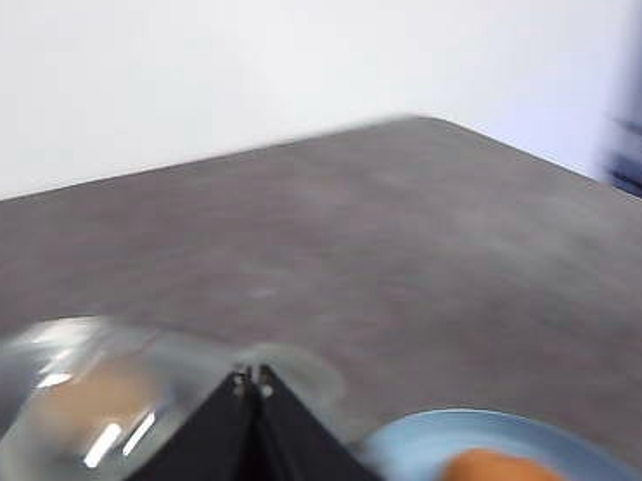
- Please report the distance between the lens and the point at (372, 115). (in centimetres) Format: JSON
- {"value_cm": 113.6}
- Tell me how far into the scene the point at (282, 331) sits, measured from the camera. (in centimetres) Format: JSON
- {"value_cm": 65.6}
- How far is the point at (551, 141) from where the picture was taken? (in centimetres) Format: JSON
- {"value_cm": 147.5}
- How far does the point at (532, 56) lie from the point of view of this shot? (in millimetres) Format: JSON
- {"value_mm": 1316}
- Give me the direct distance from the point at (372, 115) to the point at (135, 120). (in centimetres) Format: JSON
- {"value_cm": 38.9}
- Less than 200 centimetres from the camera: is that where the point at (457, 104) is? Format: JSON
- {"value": true}
